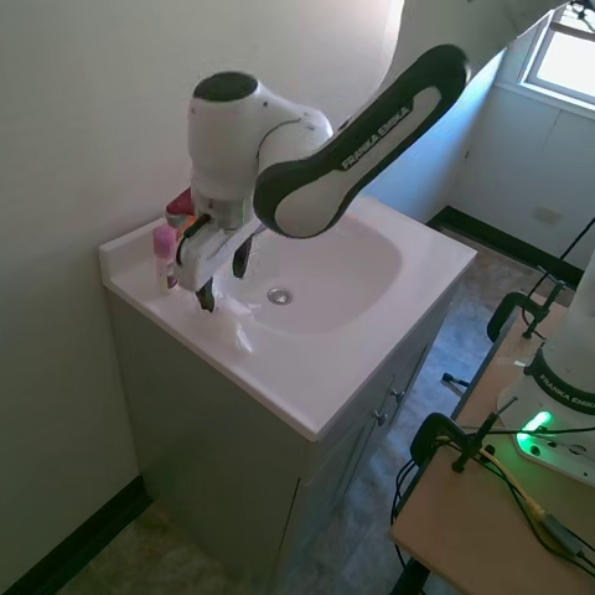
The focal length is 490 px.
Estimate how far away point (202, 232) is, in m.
0.63
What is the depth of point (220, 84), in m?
0.54
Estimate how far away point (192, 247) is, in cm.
61.6
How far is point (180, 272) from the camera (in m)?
0.64
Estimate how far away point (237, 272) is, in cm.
81.4
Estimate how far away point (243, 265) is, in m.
0.80
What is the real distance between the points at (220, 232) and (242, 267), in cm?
15.8
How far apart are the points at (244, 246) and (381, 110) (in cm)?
35.8
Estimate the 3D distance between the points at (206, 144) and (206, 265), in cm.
16.7
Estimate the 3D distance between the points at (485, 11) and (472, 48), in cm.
3.0
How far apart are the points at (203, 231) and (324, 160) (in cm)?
21.2
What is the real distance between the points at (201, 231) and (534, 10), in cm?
42.4
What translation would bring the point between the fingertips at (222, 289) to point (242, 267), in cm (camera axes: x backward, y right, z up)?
-0.4, 3.2, 3.6
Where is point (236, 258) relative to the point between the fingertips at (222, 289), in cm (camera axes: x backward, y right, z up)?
0.3, 2.3, 5.0
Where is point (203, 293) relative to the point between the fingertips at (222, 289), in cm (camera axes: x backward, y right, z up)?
7.0, -1.7, -0.7
